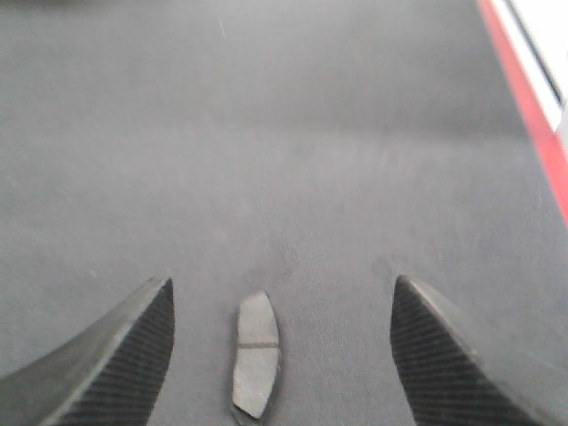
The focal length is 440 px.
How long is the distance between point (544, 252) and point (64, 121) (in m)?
0.589

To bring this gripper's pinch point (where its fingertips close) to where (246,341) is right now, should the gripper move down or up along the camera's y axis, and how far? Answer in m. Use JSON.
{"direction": "down", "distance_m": 0.086}

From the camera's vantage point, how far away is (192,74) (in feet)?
2.215

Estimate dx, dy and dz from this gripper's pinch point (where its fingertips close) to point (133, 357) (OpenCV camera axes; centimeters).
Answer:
(-2.9, 0.1, -3.4)

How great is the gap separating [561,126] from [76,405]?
0.639 meters

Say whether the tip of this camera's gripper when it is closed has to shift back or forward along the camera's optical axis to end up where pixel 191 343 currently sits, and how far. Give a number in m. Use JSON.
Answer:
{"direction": "forward", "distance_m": 0.248}

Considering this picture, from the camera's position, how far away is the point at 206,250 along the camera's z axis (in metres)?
0.436

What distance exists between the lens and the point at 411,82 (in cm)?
65.4

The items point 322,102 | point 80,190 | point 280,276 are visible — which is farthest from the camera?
point 322,102

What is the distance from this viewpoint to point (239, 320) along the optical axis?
0.373m

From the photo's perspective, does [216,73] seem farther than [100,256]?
Yes

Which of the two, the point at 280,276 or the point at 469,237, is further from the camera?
the point at 469,237

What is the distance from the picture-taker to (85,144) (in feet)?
1.818

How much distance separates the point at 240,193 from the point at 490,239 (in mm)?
265

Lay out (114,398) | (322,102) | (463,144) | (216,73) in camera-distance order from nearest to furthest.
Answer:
(114,398)
(463,144)
(322,102)
(216,73)

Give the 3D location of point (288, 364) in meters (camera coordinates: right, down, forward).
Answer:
(0.005, 0.134, 0.356)

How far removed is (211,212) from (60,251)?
0.151 metres

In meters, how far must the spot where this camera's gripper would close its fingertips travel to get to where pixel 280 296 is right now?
0.284

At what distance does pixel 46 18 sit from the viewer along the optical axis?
0.807m

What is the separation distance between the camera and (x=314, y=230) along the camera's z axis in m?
0.455

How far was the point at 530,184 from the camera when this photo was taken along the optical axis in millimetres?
499

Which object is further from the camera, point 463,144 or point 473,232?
point 463,144

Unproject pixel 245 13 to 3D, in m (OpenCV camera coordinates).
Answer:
(-0.070, -0.343, 0.821)

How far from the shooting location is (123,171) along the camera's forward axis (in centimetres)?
51.8

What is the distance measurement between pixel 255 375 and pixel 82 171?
325 mm

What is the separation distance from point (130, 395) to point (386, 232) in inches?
15.54

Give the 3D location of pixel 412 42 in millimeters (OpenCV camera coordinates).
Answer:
(217, -263, 742)
